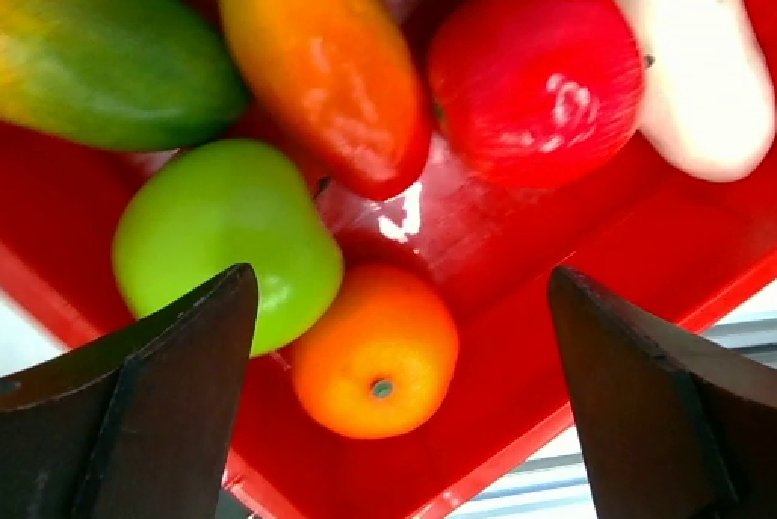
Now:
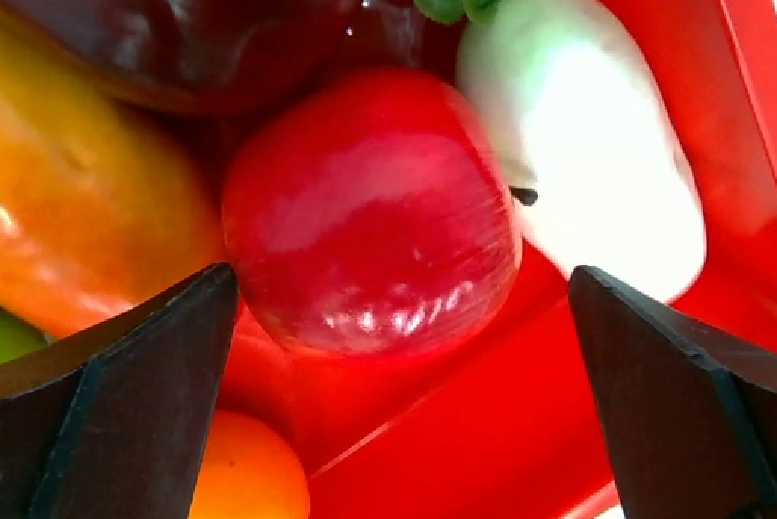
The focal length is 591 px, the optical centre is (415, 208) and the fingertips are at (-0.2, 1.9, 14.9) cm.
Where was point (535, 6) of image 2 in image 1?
out of view
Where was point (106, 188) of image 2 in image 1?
[367, 31]
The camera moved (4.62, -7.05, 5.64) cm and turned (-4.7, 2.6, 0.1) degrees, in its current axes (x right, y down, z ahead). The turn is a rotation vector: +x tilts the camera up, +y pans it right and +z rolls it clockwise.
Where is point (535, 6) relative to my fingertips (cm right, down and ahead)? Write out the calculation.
Match in image 1: out of view, so can't triangulate
Depth ≈ 15.8 cm
Right of the camera = (x − centre x) × depth / focal length = (535 − 415) × 15.8 / 591 = 3.2 cm
Down from the camera = (y − centre y) × depth / focal length = (6 − 208) × 15.8 / 591 = -5.4 cm
From the fingertips = (right, down, depth) − fingertips = (3.2, -5.4, 15.8) − (-0.2, 1.9, 14.9) = (3.4, -7.3, 0.9) cm
Is that point where the fingertips would close? no
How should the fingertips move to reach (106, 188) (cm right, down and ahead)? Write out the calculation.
Match in image 1: (367, 31)
Lens distortion: small
With the camera's turn undone = (367, 31) rotated by (4.7, -2.6, -0.1) degrees = (338, -24)
Shift in x = 338 − 106 = 232 px
Pixels from centre = 338 − 415 = -77 px
Depth = (focal length × move right − pixels from centre × move ahead) / shift = (591 × 4.62 − (-77) × 5.64) / 232 = (2730.42 − (-434.28)) / 232 = 3164.7 / 232 = 13.6 cm
Right of the camera = (x − centre x) × depth / focal length = (106 − 415) × 13.6 / 591 = -7.1 cm
Down from the camera = (y − centre y) × depth / focal length = (188 − 208) × 13.6 / 591 = -0.5 cm
From the fingertips = (right, down, depth) − fingertips = (-7.1, -0.5, 13.6) − (-0.2, 1.9, 14.9) = (-6.9, -2.4, -1.3) cm
Is that point where the fingertips would close? no
